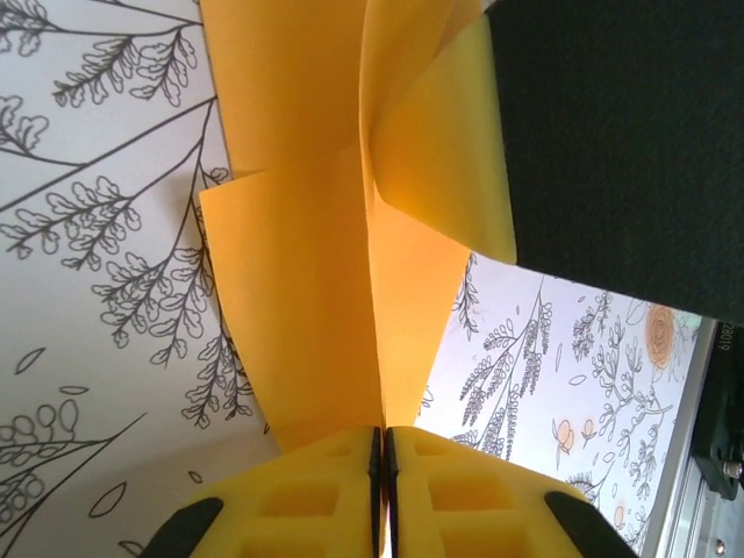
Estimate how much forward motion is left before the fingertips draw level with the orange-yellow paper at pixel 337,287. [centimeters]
The orange-yellow paper at pixel 337,287 is 1.6 centimeters ahead.
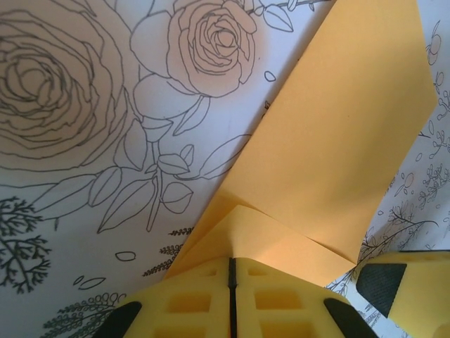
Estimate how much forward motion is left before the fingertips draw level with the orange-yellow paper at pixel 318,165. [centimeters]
The orange-yellow paper at pixel 318,165 is 2.6 centimeters ahead.
